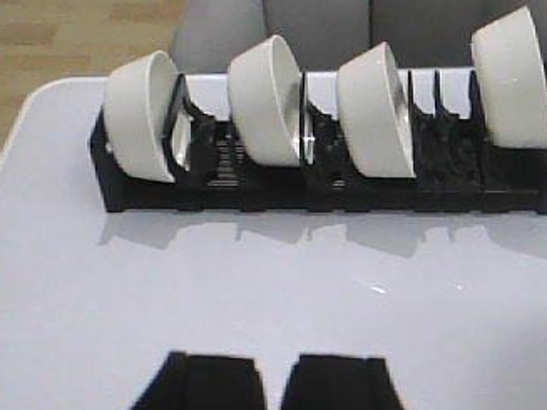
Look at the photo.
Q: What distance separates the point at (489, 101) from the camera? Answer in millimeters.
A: 673 millimeters
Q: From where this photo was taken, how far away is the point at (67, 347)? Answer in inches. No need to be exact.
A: 25 inches
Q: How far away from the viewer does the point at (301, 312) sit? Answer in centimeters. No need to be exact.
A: 65 centimeters
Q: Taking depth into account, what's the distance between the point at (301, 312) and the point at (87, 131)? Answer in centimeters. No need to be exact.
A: 33 centimeters
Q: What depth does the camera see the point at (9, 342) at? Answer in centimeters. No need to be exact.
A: 65 centimeters
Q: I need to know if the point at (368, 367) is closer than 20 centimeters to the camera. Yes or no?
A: yes
